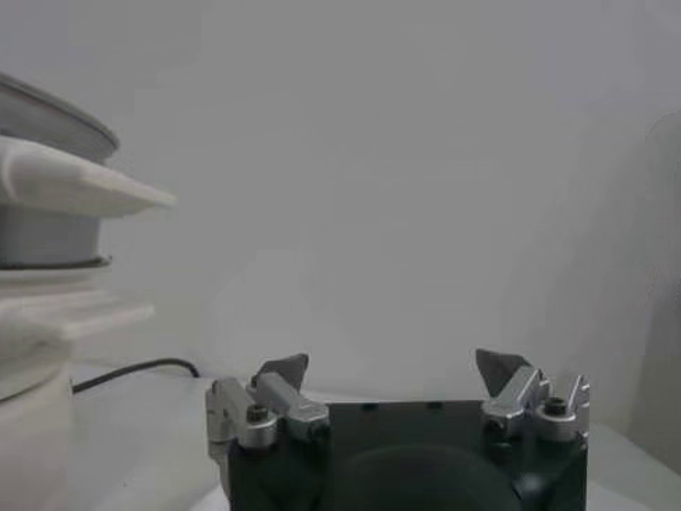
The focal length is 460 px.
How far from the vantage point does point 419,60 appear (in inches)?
21.80

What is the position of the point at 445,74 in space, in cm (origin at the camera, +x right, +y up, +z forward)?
(13.0, 22.2, 55.4)

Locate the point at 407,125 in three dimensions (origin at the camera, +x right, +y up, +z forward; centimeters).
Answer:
(8.2, 15.8, 55.5)

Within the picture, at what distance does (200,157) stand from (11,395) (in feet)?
1.28

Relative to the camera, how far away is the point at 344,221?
1.830ft

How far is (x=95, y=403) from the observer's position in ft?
1.49

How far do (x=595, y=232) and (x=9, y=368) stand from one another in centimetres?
59.0

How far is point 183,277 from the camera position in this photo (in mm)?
561

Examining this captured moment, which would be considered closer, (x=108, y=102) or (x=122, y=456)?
(x=122, y=456)

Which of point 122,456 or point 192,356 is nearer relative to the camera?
point 122,456

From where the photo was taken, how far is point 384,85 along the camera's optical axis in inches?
21.82

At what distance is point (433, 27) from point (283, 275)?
0.35m

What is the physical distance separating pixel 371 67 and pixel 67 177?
45.0 cm

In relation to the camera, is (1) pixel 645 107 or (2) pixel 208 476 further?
(1) pixel 645 107

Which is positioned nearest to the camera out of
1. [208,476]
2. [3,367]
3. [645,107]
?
[3,367]

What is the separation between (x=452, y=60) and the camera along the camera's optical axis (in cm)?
55.4

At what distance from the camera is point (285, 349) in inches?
22.06

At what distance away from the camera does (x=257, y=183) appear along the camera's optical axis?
1.830 ft

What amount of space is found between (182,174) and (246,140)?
0.278 feet

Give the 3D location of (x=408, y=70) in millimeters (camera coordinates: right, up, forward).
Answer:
(84, 225, 554)

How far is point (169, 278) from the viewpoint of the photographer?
1.841ft

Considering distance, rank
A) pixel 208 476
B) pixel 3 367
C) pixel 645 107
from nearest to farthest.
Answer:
pixel 3 367
pixel 208 476
pixel 645 107

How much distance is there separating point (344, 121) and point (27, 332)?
0.44m
